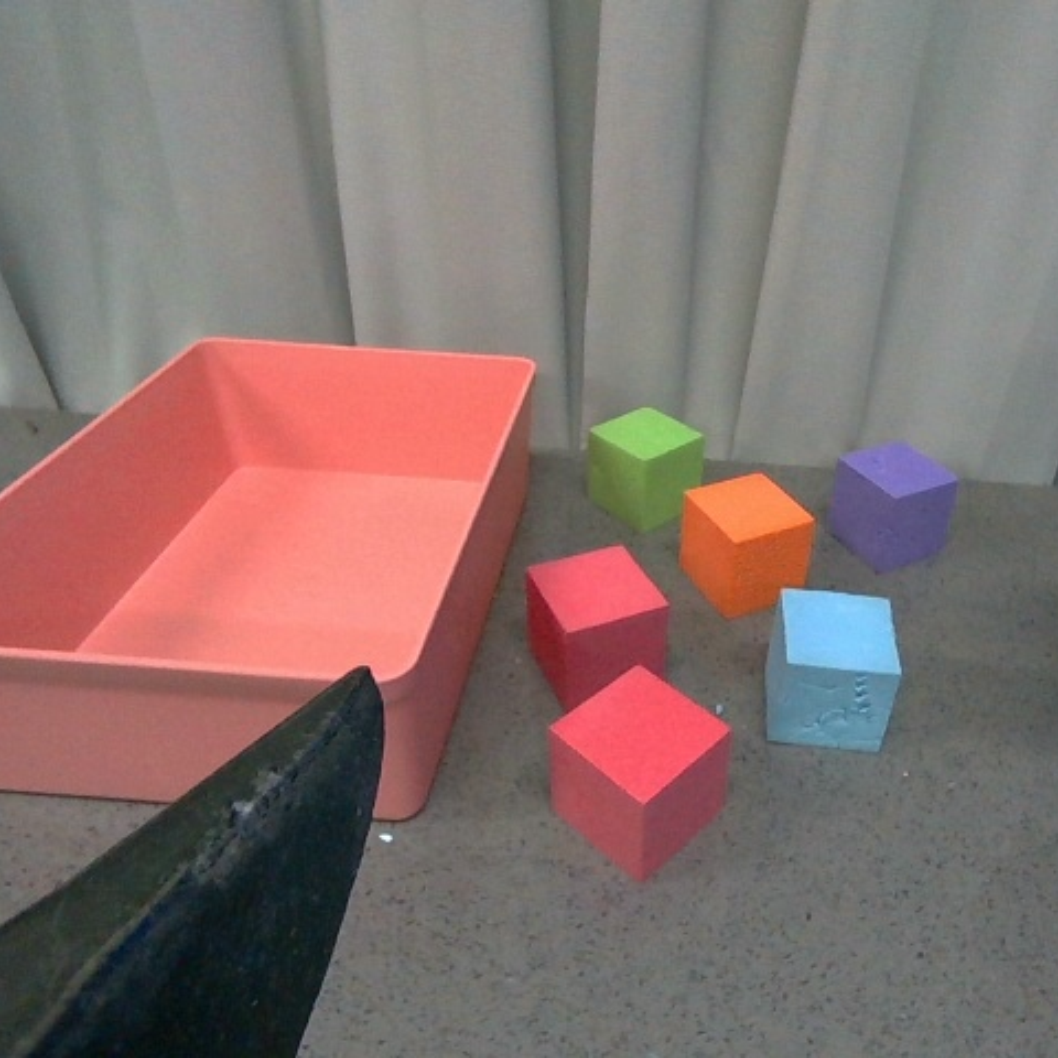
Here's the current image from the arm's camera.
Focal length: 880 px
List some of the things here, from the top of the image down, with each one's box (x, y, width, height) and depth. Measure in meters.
- green cube: [589, 408, 114, 123], 0.604 m
- purple cube: [829, 443, 128, 130], 0.576 m
- orange cube: [681, 474, 135, 143], 0.521 m
- red cube: [527, 544, 143, 166], 0.457 m
- light blue cube: [765, 589, 137, 163], 0.436 m
- red cube: [549, 668, 183, 214], 0.375 m

